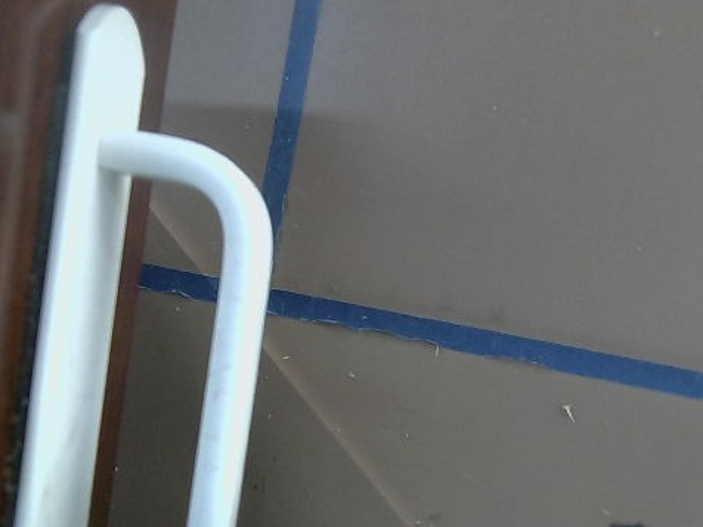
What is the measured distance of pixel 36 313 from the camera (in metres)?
0.117

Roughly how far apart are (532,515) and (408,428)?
0.181 ft

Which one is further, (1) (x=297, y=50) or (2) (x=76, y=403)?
(1) (x=297, y=50)

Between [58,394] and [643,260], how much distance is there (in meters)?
0.204

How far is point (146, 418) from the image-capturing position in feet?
0.872

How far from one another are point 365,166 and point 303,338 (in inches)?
2.74

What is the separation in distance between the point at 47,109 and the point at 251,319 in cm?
4.9

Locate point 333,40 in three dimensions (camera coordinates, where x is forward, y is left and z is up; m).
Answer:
(0.262, 0.007, 0.084)

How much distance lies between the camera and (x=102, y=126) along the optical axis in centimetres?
12.2

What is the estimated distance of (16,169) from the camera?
110 mm

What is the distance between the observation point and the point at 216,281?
0.265 m

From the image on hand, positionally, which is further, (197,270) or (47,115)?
(197,270)

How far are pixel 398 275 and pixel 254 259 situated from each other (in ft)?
0.463

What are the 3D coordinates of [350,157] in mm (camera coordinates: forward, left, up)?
(260, 0, 40)

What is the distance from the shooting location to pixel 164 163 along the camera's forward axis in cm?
12.0

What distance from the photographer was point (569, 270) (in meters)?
0.250

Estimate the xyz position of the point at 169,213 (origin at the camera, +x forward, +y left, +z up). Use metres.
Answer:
(0.268, 0.071, 0.020)

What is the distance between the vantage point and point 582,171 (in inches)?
9.84

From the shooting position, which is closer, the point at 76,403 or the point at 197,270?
the point at 76,403

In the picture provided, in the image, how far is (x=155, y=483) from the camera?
0.868ft

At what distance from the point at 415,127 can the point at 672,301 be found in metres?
0.113
